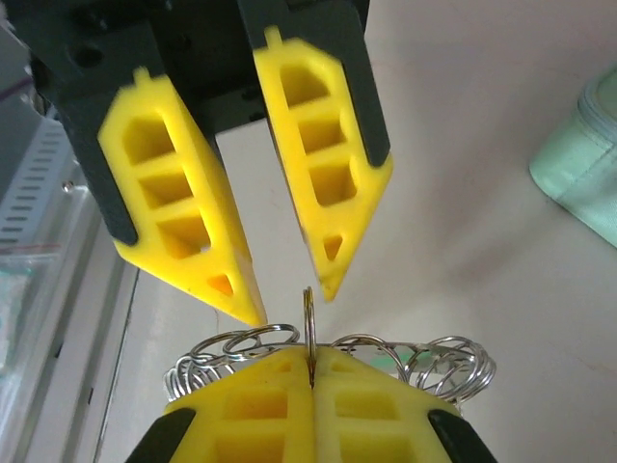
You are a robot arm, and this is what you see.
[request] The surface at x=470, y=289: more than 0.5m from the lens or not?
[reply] no
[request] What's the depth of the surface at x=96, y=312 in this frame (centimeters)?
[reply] Seen from the camera, the surface at x=96, y=312 lies at a depth of 28.4cm.
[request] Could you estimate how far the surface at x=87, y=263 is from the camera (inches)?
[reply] Looking through the camera, the surface at x=87, y=263 is about 11.9in away.
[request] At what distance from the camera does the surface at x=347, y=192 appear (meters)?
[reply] The depth of the surface at x=347, y=192 is 0.098m.
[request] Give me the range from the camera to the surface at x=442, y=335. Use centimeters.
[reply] Measured from the camera, the surface at x=442, y=335 is 28.7cm away.
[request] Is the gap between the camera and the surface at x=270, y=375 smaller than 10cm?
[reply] yes
